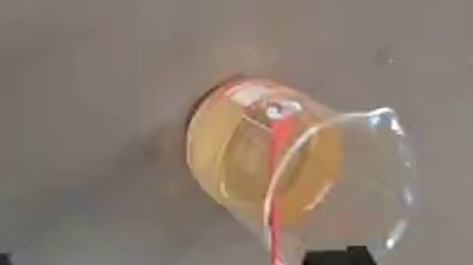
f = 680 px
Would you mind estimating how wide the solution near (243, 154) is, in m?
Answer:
0.077 metres
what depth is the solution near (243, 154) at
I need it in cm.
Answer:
30.4 centimetres
